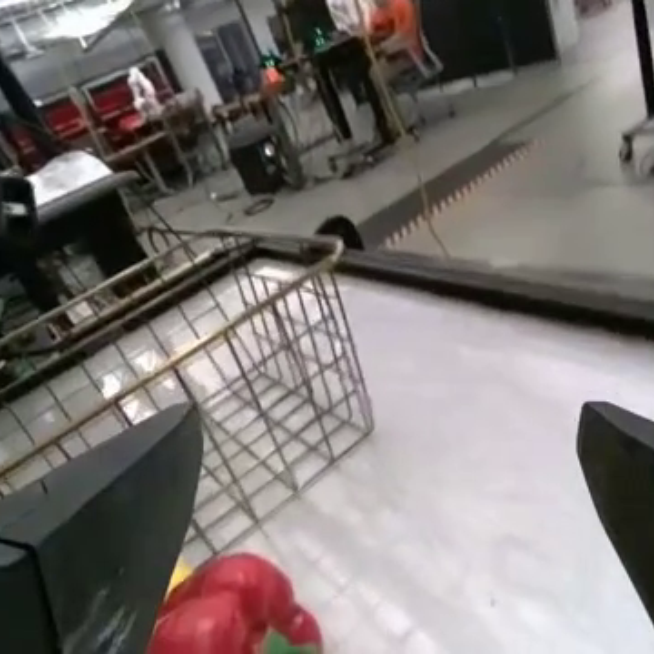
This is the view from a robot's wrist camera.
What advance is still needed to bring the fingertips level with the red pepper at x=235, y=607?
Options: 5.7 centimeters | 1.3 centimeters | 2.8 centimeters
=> 5.7 centimeters
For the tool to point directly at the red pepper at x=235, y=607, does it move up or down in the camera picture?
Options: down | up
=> down
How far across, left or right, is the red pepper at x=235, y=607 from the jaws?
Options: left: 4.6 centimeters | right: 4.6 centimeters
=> left: 4.6 centimeters
